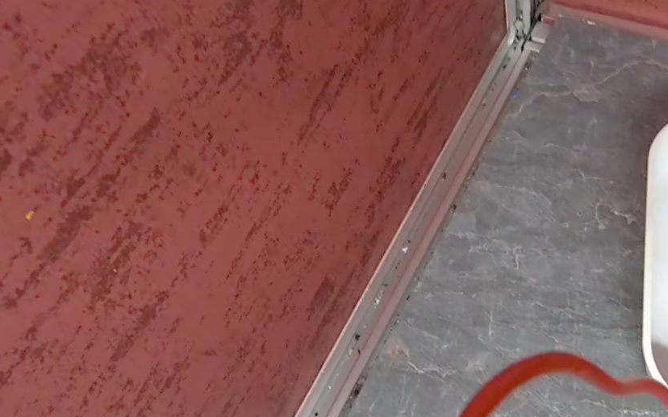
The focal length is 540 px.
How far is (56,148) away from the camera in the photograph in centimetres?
27.4

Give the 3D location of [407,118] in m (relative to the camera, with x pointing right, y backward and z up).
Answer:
(0.077, -0.547, 0.084)

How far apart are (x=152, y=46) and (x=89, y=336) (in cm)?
15.6

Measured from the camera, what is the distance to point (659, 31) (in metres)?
0.570

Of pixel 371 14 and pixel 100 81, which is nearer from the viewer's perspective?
pixel 100 81

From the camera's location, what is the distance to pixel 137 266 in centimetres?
33.6

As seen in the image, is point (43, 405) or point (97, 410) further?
point (97, 410)

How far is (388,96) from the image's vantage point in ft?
1.641

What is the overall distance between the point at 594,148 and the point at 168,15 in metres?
0.422

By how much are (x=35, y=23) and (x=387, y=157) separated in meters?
0.346

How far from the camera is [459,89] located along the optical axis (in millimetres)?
635

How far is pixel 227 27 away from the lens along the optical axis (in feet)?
1.082

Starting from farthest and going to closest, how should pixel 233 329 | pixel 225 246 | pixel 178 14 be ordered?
pixel 233 329
pixel 225 246
pixel 178 14

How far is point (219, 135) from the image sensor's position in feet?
1.153

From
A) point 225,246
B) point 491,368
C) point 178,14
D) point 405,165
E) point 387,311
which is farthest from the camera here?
point 405,165

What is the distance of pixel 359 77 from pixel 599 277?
274mm

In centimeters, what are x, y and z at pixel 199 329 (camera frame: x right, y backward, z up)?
(-9.3, -40.0, -8.1)

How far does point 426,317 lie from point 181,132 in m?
0.296

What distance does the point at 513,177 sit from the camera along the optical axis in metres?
0.548

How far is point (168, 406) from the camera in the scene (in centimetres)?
40.0

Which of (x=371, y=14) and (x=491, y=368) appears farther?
(x=491, y=368)

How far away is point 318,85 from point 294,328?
0.695 feet

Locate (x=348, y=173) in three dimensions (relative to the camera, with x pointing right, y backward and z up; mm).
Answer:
(16, -491, 28)
